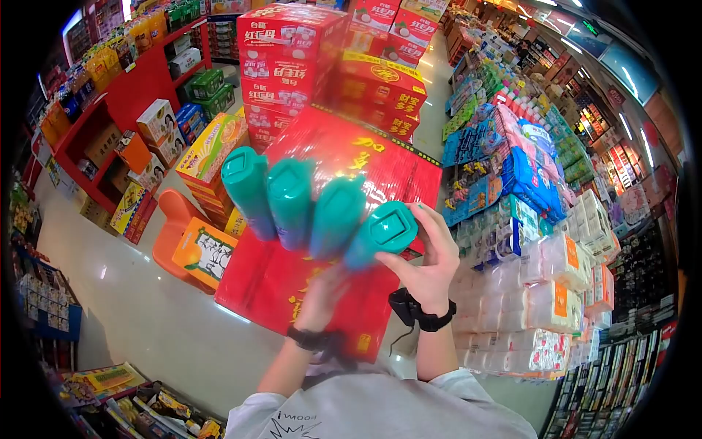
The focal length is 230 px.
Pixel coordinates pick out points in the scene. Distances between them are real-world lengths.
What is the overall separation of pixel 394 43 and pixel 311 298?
1.55m

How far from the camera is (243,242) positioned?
0.48 metres

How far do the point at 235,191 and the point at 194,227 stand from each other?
0.65 m

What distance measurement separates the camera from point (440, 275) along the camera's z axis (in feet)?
0.82

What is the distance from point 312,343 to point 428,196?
15.78 inches

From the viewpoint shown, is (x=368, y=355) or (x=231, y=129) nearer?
(x=368, y=355)

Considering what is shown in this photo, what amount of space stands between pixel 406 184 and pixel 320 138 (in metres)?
0.23

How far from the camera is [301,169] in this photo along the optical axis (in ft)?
1.49

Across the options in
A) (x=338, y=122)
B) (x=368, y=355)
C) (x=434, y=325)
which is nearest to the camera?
(x=434, y=325)

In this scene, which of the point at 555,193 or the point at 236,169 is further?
the point at 555,193

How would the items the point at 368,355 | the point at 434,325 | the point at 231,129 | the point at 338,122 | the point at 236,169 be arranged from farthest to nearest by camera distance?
the point at 231,129 → the point at 338,122 → the point at 368,355 → the point at 434,325 → the point at 236,169

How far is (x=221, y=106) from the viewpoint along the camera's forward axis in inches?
64.59

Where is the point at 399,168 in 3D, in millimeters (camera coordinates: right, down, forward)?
(114, -123, 517)

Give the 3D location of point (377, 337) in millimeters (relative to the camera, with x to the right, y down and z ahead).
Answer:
(62, 280, 480)

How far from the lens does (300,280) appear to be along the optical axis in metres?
0.50

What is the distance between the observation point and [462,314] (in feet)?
3.35

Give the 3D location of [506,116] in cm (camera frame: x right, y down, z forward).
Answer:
(124.6, -82.7, 134.0)

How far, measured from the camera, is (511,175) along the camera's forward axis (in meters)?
1.11

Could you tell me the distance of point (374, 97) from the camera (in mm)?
739

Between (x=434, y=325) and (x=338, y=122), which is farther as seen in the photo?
(x=338, y=122)

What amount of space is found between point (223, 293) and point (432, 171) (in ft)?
1.90

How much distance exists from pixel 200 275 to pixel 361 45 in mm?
1399

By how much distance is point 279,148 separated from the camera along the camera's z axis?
472 millimetres
